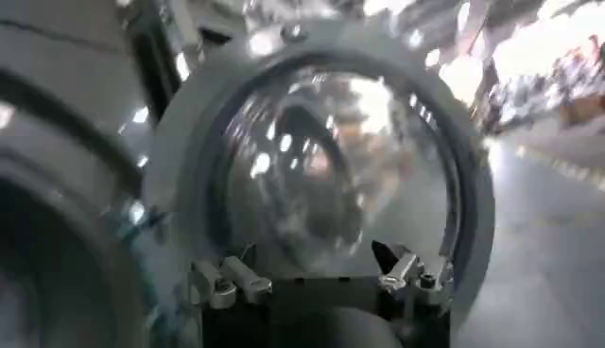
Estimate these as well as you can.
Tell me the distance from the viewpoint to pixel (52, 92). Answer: 0.396 m
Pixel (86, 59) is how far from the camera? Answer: 0.453 m
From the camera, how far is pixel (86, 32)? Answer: 0.465 m
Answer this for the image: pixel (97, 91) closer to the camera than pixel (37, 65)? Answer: no
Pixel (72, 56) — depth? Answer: 0.435 m
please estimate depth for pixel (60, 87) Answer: 0.406 m
